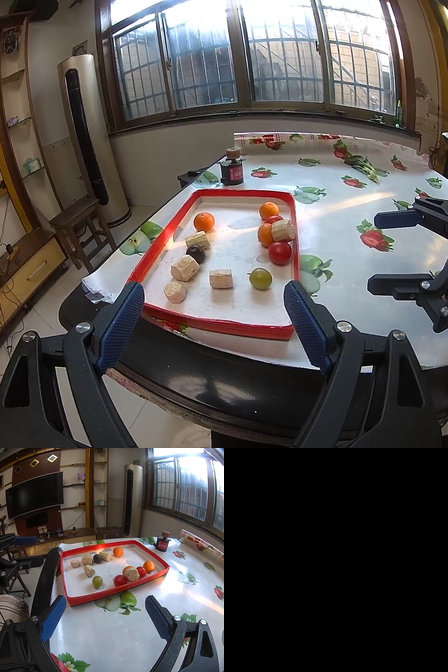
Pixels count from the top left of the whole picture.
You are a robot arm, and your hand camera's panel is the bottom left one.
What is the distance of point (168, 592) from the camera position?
244mm

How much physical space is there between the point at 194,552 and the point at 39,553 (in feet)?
6.84

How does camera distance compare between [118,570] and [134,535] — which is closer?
[118,570]

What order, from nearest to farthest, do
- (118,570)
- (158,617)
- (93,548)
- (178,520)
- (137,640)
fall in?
(158,617), (137,640), (118,570), (93,548), (178,520)

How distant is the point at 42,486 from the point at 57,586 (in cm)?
208.0

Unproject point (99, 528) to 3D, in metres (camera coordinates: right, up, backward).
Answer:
(-0.192, 0.504, -1.669)

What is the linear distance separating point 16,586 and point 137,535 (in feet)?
7.77

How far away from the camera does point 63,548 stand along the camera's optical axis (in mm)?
376

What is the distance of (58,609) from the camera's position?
0.08 meters

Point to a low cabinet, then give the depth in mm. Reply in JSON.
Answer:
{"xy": [69, 537], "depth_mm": 1689}

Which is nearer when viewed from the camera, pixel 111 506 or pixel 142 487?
pixel 142 487

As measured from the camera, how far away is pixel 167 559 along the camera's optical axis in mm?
387

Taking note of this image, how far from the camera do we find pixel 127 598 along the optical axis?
0.23 m

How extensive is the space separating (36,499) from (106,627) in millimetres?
2209

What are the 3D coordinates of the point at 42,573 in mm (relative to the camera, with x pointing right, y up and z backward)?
(-211, -37, -272)

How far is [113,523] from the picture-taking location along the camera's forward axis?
2.22m

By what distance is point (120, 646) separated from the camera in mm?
135

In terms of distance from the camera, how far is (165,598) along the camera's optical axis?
0.23 m
